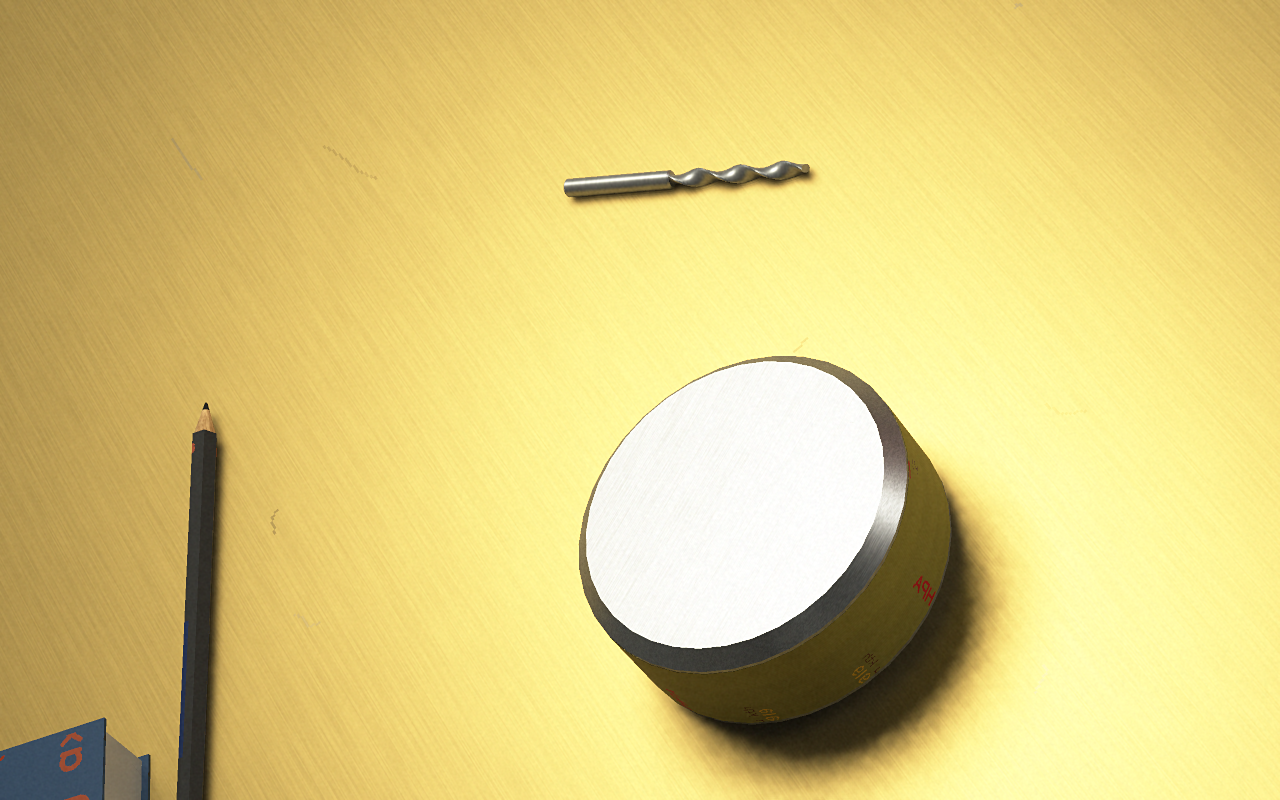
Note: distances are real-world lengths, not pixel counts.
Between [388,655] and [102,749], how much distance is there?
0.075 metres

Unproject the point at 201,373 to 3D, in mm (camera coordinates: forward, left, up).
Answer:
(1056, 120, 7)

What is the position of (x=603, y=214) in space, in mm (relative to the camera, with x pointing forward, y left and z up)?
(1019, 10, 49)

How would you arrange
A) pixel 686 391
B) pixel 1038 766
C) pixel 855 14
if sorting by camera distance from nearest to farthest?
pixel 1038 766
pixel 686 391
pixel 855 14

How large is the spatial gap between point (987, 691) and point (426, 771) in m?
0.148

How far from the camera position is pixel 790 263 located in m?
0.981

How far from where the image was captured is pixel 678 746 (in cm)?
91.8

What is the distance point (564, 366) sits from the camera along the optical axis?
0.997 meters

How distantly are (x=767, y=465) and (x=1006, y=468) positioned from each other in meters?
0.059

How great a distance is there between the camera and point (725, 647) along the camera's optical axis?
88.2cm

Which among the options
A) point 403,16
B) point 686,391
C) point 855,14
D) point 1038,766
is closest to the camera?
point 1038,766

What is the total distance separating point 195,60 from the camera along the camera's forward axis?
1125 millimetres

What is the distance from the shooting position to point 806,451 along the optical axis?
0.901 meters

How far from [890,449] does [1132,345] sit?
70 mm

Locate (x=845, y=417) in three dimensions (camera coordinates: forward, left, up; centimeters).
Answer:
(90.1, -4.8, -0.4)

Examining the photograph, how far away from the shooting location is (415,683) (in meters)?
0.964

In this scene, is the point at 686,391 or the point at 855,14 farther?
the point at 855,14

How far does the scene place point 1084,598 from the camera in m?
0.888

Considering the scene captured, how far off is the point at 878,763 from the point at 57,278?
0.329 meters

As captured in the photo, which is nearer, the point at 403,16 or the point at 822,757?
the point at 822,757

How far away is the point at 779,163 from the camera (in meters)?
0.995

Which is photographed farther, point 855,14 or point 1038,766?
point 855,14

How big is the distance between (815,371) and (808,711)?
0.264 feet
